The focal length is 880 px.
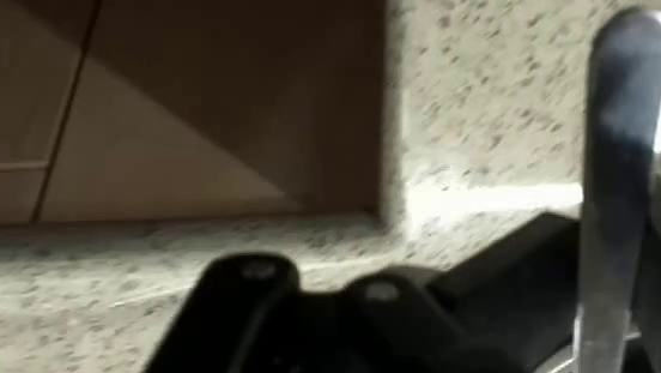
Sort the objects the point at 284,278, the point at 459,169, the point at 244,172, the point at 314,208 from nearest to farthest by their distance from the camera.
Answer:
the point at 284,278 → the point at 459,169 → the point at 314,208 → the point at 244,172

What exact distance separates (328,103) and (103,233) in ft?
0.661

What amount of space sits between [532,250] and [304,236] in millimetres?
320

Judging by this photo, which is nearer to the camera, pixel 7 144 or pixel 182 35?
pixel 7 144

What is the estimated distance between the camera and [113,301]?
46.2 centimetres

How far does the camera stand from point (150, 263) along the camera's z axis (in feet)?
1.484

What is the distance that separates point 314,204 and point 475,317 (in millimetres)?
369

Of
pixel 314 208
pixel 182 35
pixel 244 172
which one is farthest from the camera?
pixel 182 35

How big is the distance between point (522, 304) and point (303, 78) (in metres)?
0.503

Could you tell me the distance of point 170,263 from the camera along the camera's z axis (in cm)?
45.3

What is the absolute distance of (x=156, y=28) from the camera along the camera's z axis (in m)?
0.687

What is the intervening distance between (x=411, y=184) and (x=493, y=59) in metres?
0.078

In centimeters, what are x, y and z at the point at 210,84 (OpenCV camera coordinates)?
(-8.2, -7.1, 62.1)

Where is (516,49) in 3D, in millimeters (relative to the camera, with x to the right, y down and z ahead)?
(84, -61, 386)

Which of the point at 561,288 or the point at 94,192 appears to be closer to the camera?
the point at 561,288

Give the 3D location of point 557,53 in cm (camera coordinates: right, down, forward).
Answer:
(10.3, -6.0, 38.8)

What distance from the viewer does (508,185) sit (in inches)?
17.06

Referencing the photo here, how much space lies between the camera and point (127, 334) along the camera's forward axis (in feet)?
1.560

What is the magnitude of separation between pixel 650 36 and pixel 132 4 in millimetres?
638

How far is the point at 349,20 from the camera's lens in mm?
703

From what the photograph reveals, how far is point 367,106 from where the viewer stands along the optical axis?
1.970 feet

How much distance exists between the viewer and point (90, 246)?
45.1cm

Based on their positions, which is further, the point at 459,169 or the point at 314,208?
the point at 314,208
